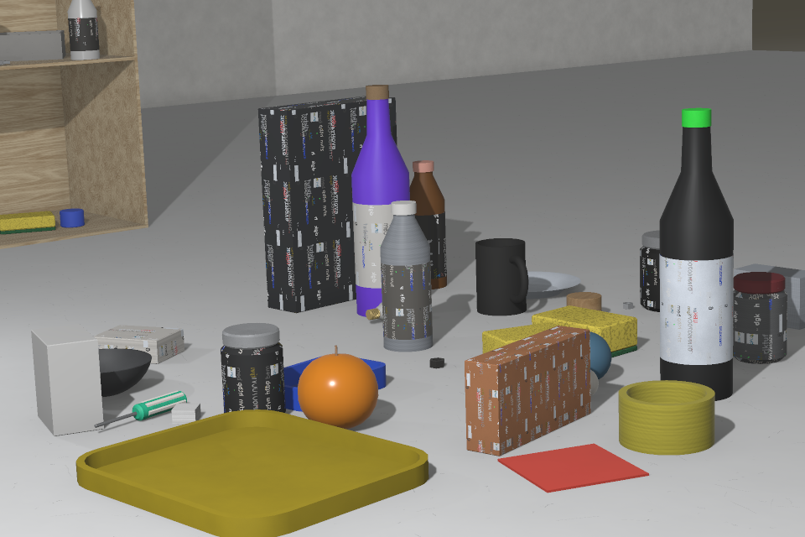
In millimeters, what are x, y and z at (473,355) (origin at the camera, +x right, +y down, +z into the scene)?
(84, 103, 1919)

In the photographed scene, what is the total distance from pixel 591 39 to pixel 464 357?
4775mm

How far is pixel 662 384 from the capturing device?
62.65 inches

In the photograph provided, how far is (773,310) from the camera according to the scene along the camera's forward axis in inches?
71.60

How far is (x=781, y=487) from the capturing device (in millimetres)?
1418

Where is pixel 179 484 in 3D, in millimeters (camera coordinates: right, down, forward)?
(-203, 196, 1473)

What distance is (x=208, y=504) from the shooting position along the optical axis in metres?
1.42

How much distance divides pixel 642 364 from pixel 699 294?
20.3cm

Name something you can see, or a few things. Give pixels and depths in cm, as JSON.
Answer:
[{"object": "mug", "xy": [501, 277], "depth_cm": 211.1}, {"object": "bottle", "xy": [375, 195], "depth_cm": 210.1}]

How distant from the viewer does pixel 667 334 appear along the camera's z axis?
169.7 centimetres

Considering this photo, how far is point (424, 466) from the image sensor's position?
4.791 feet

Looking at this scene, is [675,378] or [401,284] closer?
[675,378]

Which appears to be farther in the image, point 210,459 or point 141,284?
point 141,284

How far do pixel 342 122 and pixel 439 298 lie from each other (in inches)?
10.91

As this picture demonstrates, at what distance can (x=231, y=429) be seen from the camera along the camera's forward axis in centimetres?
164.0

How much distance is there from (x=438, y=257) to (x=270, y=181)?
0.28 meters

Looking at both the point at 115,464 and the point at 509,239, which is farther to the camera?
the point at 509,239

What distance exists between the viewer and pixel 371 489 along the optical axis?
1.41 m
